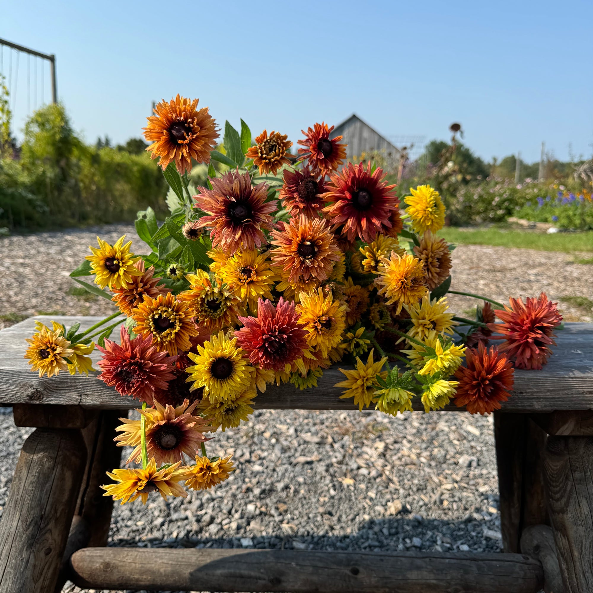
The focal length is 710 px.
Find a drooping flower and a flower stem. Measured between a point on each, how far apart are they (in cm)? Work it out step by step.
Drooping flower: at (164, 433), depth: about 70.3 cm
Flower stem: at (143, 437), depth: about 69.9 cm
Offset across the image: about 2.0 cm
Depth offset = 70.3 - 69.9 = 0.4 cm
Distance = sqrt(offset across the image^2 + depth offset^2) = sqrt(2.0^2 + 0.4^2) = 2.0 cm
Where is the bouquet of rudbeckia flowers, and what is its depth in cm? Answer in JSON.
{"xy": [278, 298], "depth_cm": 79.0}
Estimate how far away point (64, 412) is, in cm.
88.1
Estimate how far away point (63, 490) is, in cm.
90.9
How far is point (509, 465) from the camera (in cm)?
115.4
